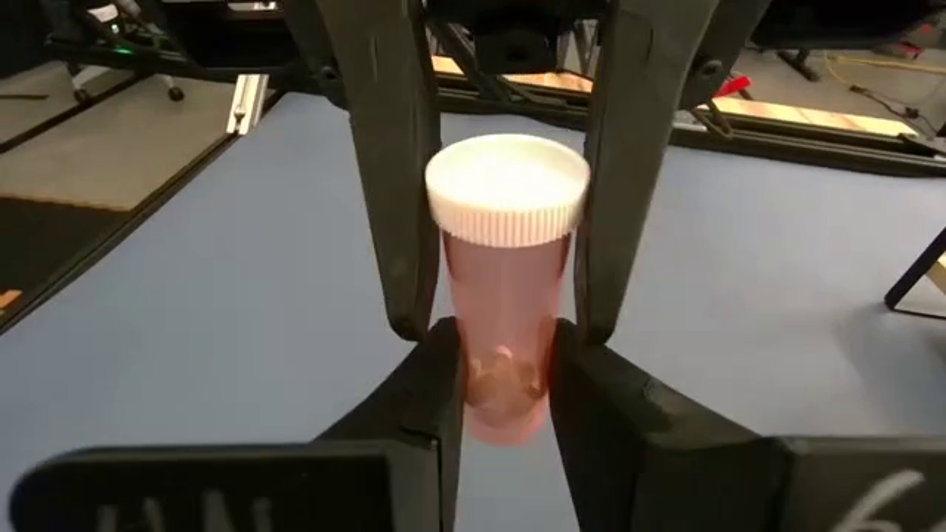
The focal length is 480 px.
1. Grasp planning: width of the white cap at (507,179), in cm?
2.3 cm.
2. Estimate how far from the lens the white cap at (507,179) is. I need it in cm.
7.1 cm.
